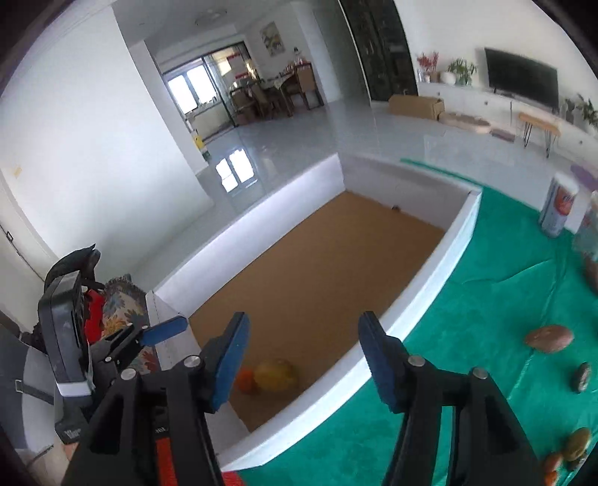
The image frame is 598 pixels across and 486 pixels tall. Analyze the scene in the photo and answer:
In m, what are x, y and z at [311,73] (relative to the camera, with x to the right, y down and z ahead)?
(0.162, -3.090, 2.939)

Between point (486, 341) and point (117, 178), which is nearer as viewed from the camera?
point (486, 341)

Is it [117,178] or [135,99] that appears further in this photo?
[117,178]

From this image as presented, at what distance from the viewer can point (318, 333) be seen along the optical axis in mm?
296

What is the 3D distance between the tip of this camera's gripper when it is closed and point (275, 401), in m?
0.187

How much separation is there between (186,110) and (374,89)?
3.497m

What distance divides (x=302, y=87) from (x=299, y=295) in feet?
13.182

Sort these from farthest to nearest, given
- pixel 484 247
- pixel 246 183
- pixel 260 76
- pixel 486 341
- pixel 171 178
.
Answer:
pixel 260 76 > pixel 246 183 > pixel 171 178 > pixel 484 247 > pixel 486 341

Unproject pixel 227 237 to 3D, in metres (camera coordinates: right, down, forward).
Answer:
(-0.138, -0.038, 0.408)

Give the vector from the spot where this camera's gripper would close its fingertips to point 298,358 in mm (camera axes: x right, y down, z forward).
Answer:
(-6, 94, 149)

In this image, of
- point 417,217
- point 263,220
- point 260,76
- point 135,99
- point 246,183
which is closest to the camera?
point 417,217

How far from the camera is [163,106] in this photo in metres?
2.143

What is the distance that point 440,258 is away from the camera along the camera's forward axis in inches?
7.98

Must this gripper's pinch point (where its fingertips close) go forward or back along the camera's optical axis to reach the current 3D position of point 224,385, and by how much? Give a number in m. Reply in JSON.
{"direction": "back", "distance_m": 0.058}

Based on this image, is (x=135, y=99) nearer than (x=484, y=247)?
No

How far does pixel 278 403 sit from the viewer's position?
9.56 inches

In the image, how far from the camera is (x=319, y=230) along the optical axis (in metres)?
0.435

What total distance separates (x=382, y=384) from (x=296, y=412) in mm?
110

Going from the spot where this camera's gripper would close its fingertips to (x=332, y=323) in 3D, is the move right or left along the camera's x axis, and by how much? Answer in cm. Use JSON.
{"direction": "right", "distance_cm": 3.9}

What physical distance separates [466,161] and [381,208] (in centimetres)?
161.1

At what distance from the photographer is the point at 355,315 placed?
29.7 cm

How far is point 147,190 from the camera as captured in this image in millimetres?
1536

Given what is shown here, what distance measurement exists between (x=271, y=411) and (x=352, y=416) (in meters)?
0.100

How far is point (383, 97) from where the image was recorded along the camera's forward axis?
95.95 inches

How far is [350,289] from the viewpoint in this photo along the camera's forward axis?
0.327 meters

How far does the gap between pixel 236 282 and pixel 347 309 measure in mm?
212

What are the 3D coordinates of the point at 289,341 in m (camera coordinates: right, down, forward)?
(-0.017, 0.115, 0.299)
